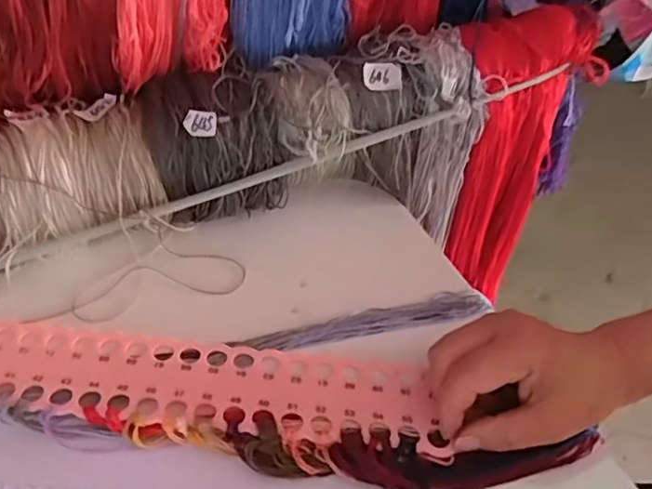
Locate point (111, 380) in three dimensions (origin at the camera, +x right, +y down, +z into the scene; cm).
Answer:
(-12.0, 7.6, 33.5)

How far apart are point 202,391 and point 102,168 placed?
0.145 meters

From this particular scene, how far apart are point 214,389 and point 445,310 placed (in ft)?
0.508

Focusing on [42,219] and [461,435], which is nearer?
[461,435]

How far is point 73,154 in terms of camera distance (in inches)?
13.86

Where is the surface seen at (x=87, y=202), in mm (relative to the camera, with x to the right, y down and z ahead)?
(-144, -26, 362)

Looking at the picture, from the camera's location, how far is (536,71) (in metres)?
0.434

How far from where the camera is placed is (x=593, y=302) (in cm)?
158.1

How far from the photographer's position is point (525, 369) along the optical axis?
1.027ft

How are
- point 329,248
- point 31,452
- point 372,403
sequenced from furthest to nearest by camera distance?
point 329,248
point 372,403
point 31,452

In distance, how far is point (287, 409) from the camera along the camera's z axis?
336 mm

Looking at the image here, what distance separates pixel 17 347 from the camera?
344 mm

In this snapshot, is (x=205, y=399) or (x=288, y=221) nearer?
(x=205, y=399)

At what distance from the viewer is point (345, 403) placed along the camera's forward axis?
0.343 meters

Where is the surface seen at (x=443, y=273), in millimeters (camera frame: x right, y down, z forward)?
(80, 20, 424)

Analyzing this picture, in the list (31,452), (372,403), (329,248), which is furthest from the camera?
(329,248)

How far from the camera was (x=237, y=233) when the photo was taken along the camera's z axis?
0.425 metres

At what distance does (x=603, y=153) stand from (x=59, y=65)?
57.80 inches

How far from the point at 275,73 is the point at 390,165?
0.103 metres

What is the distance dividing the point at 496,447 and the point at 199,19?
29.7cm

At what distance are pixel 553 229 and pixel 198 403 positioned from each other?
1358 millimetres

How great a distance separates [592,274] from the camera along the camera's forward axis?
1.619 m

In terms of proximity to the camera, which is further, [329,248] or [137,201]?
[329,248]
